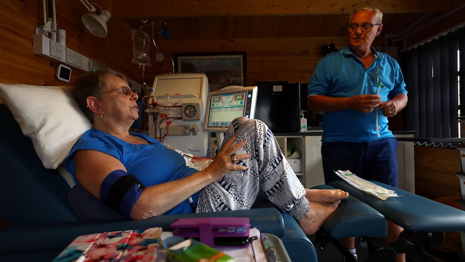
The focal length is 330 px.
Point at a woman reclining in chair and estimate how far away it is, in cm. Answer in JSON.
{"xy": [167, 171], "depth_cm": 141.1}
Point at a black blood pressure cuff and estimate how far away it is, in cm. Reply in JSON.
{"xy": [121, 192], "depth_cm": 108.9}
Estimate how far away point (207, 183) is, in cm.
127.8
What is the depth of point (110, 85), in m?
1.492
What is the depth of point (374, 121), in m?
1.717
